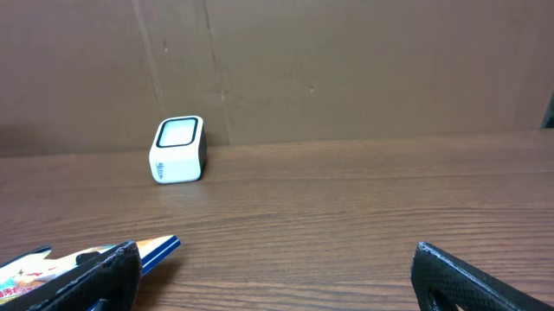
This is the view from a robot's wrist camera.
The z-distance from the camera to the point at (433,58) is 54 centimetres.
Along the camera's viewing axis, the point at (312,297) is 28 centimetres out.
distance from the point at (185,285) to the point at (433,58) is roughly 58 centimetres
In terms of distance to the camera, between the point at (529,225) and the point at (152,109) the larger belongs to the point at (152,109).
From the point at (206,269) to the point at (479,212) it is 36 centimetres.
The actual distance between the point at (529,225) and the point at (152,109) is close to 68 centimetres.
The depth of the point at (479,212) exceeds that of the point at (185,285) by 6 centimetres.
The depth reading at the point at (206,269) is 32 centimetres.
